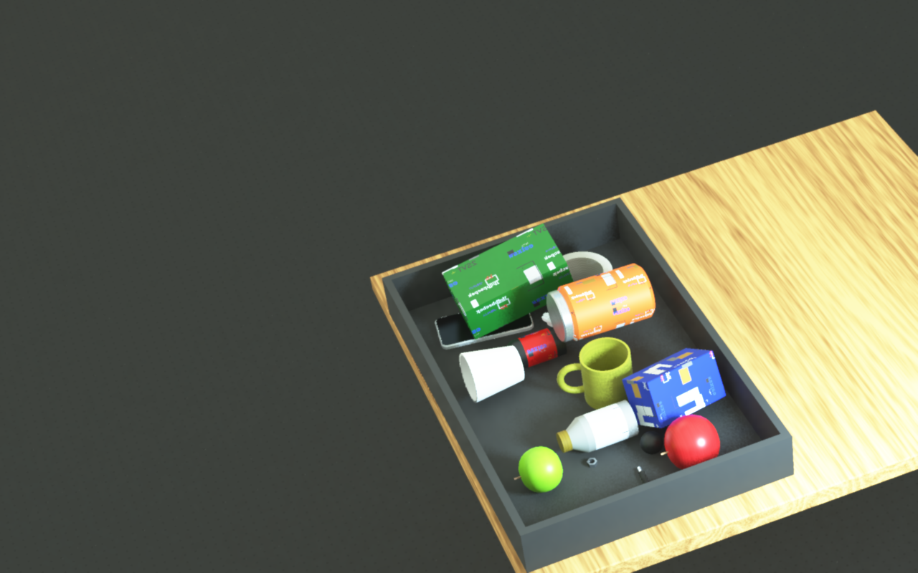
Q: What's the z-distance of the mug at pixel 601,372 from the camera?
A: about 3.03 m
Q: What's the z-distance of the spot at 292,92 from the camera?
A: about 5.12 m
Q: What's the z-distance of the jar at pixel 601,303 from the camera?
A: about 3.09 m
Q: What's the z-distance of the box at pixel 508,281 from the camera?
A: about 3.18 m
